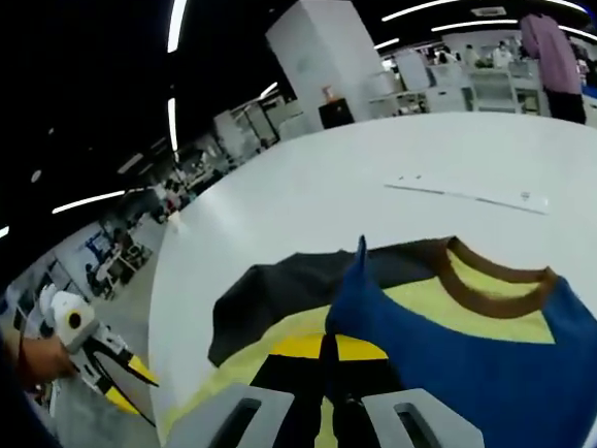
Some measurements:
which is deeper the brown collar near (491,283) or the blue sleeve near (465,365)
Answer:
brown collar
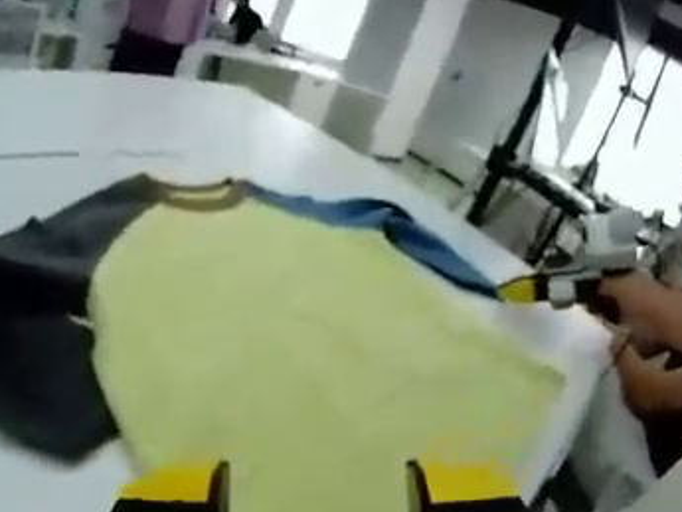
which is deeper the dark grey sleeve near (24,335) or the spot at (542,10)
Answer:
spot at (542,10)
